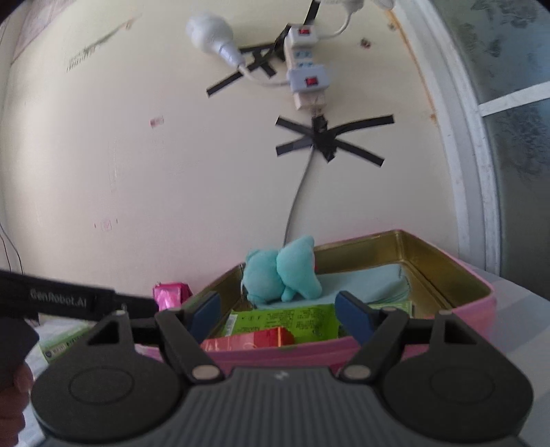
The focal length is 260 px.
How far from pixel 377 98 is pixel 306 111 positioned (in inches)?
5.64

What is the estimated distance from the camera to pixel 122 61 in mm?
408

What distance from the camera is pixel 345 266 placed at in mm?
428

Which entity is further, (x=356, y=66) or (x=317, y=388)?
(x=356, y=66)

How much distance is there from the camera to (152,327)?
81 mm

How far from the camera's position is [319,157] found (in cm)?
43.8

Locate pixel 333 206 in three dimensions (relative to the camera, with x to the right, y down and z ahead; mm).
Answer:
(94, -55, 452)

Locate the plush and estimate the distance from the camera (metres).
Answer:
(278, 271), 0.338 metres

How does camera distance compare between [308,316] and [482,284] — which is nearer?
[482,284]

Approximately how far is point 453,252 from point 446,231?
0.049 m

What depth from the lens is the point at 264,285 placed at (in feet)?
1.106

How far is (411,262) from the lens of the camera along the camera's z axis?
1.202ft

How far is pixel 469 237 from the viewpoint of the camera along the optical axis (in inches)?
16.13

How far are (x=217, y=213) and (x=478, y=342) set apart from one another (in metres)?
0.452

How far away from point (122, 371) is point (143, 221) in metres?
0.497

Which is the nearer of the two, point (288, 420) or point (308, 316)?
point (288, 420)

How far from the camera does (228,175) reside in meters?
0.452

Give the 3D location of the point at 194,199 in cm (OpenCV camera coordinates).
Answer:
(-16.4, -7.2, 46.2)
